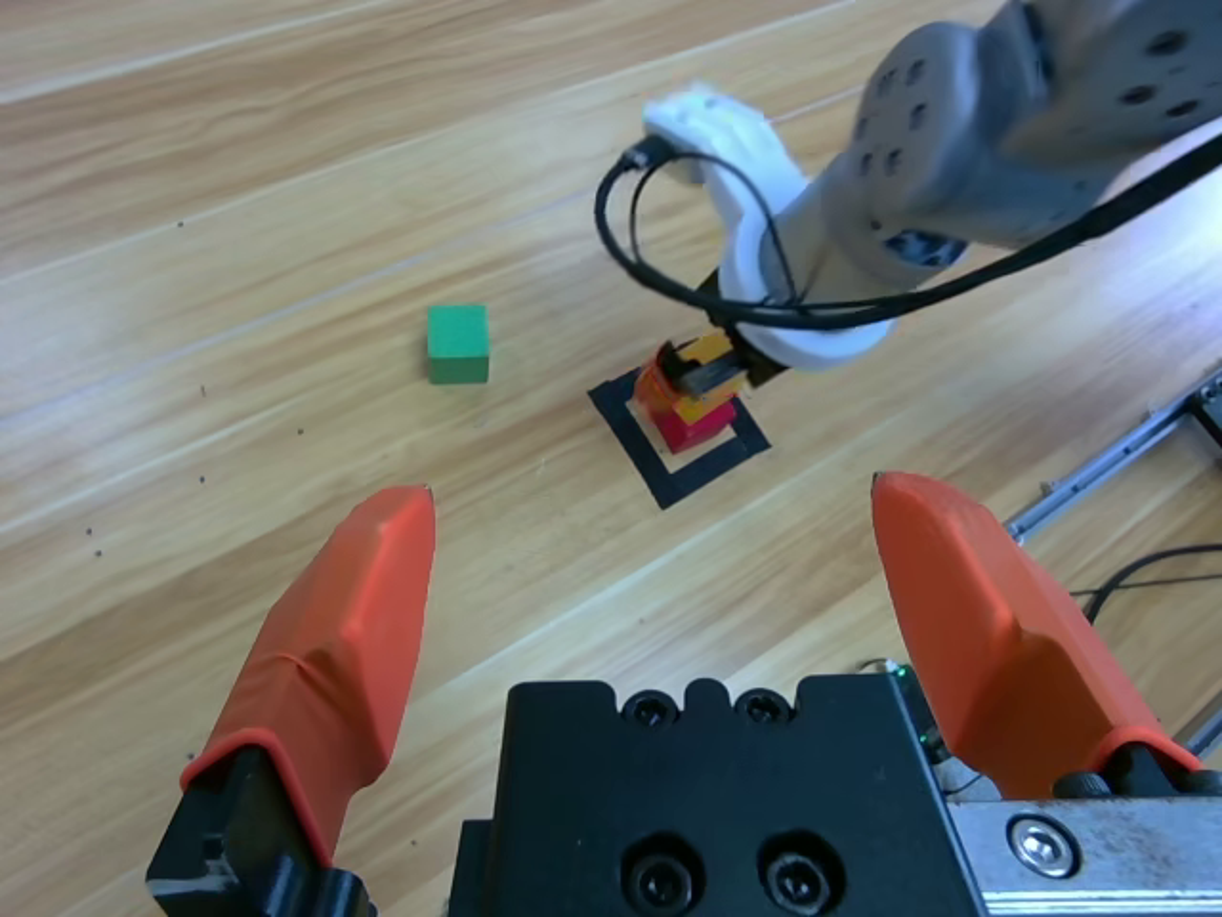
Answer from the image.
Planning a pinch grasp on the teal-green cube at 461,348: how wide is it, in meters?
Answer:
Approximately 0.040 m
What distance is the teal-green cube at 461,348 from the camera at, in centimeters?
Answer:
Approximately 50.1 cm
